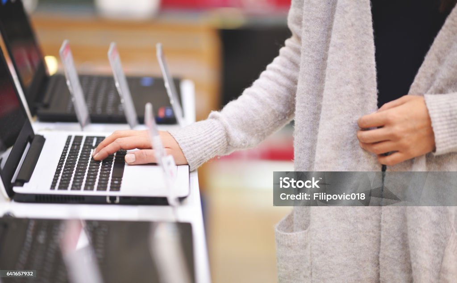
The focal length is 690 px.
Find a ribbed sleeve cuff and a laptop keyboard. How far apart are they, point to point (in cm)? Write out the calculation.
Ribbed sleeve cuff: at (201, 141), depth ≈ 111.1 cm
Laptop keyboard: at (87, 168), depth ≈ 107.6 cm
Gap in the image plane ≈ 18.0 cm
Depth gap = 111.1 − 107.6 = 3.5 cm
Straight-line distance = √(gap in the image plane² + depth gap²) = √(18.0² + 3.5²) = 18.3 cm
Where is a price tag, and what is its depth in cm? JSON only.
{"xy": [162, 155], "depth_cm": 99.6}
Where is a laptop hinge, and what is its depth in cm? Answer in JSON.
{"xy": [30, 160], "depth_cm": 107.3}
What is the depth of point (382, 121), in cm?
99.9
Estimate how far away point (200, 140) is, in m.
1.111
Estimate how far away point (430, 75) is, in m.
0.998
